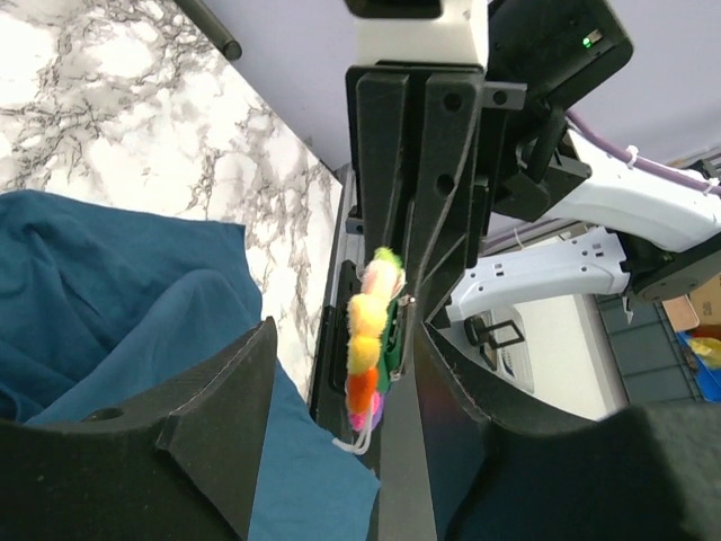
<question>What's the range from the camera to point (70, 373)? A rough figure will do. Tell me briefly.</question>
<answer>29 cm.</answer>
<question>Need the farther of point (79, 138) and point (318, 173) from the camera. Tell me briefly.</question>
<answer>Probably point (318, 173).</answer>
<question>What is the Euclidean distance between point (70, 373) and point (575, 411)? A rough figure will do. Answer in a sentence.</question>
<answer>That's roughly 235 cm.</answer>
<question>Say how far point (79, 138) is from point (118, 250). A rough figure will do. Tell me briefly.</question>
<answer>Looks like 10 cm.</answer>
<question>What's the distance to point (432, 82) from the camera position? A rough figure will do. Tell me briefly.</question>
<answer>Somewhere near 18 cm.</answer>
